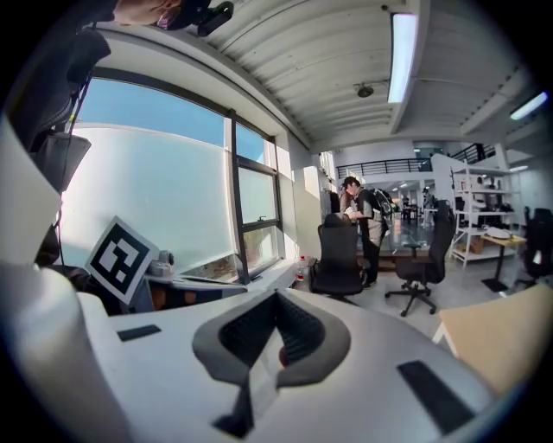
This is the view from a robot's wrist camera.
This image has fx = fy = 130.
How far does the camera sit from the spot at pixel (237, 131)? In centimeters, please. 147.2cm
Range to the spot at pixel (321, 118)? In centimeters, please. 187.1cm
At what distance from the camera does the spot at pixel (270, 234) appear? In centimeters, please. 214.5cm
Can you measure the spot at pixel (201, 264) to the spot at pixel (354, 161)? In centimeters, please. 641.4cm
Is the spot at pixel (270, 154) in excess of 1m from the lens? yes
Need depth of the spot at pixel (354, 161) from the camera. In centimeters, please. 491.1cm
